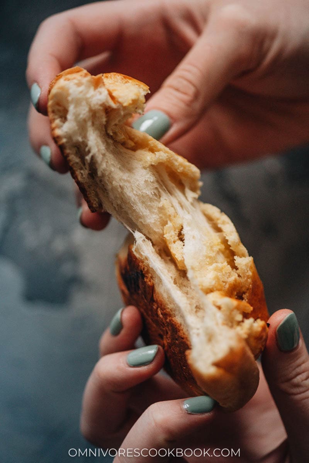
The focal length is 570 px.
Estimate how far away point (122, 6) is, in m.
0.322
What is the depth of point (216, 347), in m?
0.195
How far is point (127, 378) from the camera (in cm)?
25.7
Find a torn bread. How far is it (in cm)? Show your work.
Location: (164, 238)
Edge pixels: (73, 69), (250, 398)
Apparent span = sqrt((250 - 73)^2 + (398 - 69)^2) = 374 px
Real span: about 14.0 cm
Distance from the camera = focal length * real span / apparent span = 570 * 14.0 / 374 = 21.3 cm
